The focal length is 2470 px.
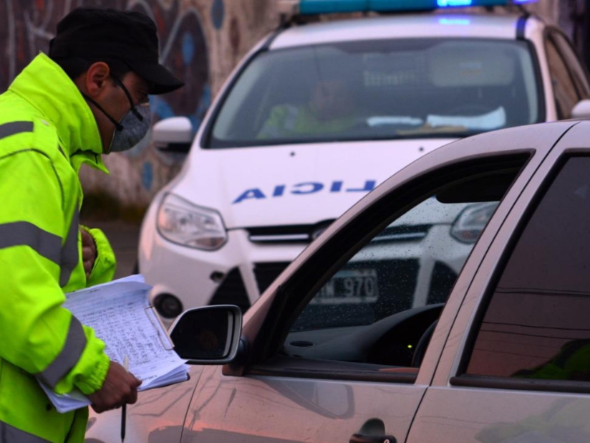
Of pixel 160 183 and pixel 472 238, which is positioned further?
pixel 160 183

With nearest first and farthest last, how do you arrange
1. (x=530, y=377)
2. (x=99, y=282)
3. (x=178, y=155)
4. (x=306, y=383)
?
1. (x=530, y=377)
2. (x=306, y=383)
3. (x=99, y=282)
4. (x=178, y=155)

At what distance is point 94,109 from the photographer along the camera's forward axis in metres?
5.73

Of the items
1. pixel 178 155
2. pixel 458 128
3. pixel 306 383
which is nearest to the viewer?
pixel 306 383

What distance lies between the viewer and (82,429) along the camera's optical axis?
557 cm

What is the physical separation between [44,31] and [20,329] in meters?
21.7

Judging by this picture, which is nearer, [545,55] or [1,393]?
[1,393]

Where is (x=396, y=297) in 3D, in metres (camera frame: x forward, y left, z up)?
(5.94, -0.24, -0.18)

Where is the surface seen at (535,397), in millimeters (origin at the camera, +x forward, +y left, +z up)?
(4130, -403, -294)

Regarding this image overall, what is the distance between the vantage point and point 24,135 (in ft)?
16.8

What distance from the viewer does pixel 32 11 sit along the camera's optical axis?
2654cm

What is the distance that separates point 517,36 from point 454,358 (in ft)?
28.3

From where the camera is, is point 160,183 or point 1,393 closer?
point 1,393

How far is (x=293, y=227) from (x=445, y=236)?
4.72 meters

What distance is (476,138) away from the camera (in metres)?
5.03

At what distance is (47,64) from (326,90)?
7.32 metres

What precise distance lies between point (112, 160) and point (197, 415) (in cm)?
1970

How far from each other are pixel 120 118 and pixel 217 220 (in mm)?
5080

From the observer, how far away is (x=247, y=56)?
1370 centimetres

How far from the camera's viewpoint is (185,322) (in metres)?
5.55

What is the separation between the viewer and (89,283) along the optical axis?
241 inches

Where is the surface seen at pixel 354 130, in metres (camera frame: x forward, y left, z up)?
(12.14, -0.29, 0.45)

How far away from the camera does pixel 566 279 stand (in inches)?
172
